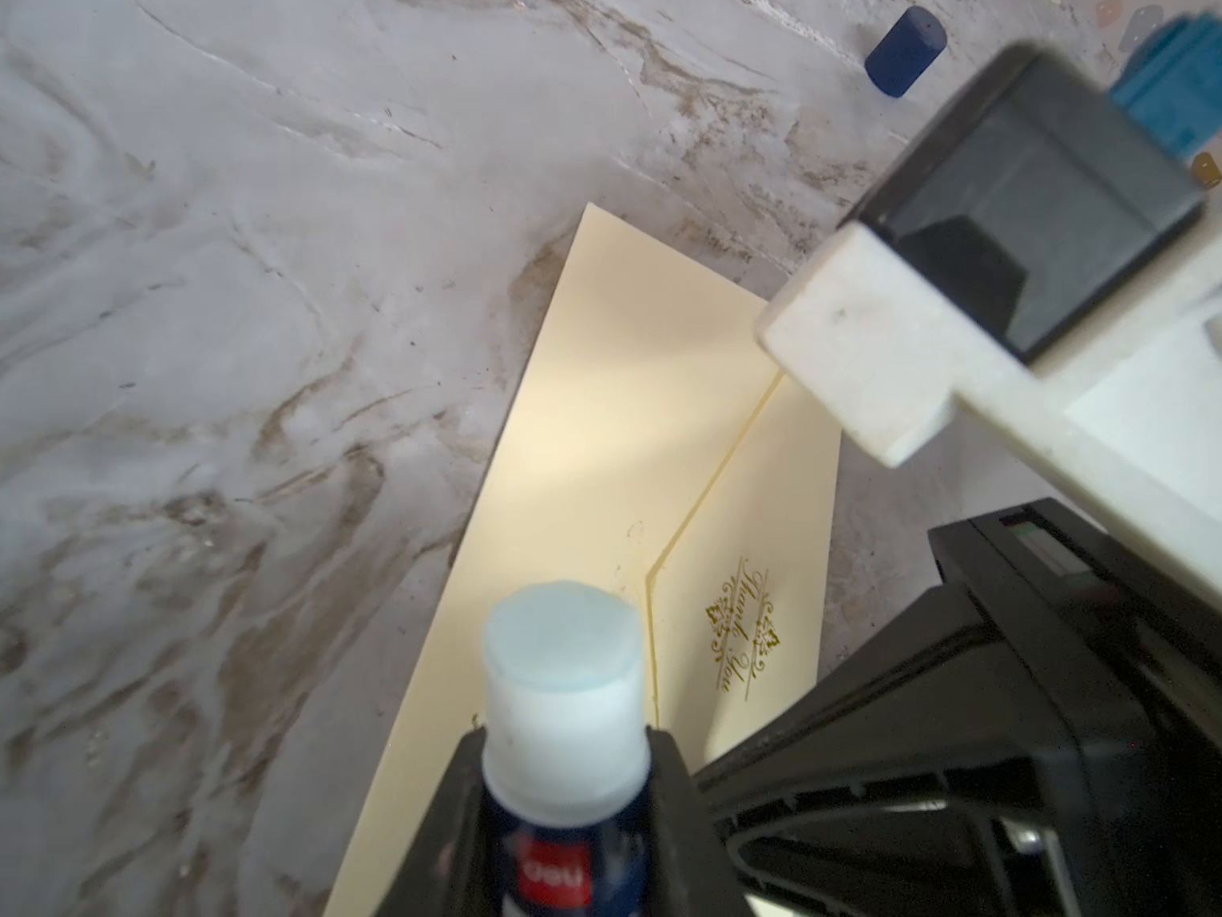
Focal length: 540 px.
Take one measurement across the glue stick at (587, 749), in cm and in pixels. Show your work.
Physical size ≈ 2.3 cm
Endpoints: (484, 749), (648, 749)
Size in pixels = 648 - 484 = 164 px
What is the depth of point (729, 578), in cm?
15.8
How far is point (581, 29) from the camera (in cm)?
20.9
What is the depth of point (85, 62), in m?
0.142
